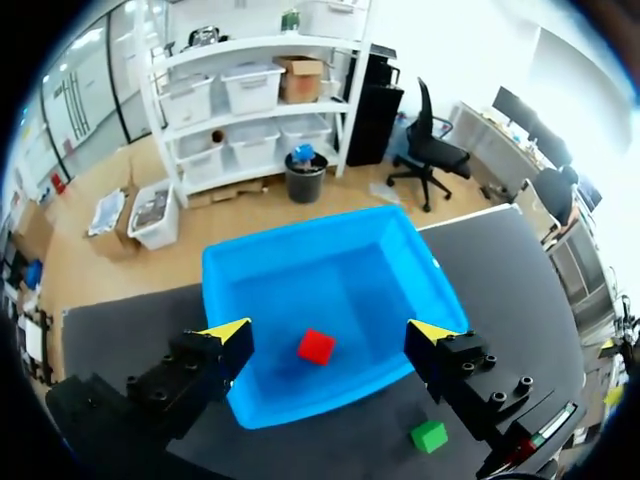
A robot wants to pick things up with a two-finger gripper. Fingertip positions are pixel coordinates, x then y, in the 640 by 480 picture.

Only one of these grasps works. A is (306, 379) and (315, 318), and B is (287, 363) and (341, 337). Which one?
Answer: B

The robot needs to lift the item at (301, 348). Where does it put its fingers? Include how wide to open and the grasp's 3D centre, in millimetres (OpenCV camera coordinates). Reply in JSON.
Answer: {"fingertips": [[291, 340], [337, 357]], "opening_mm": 52, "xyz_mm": [-15, 110, 204]}

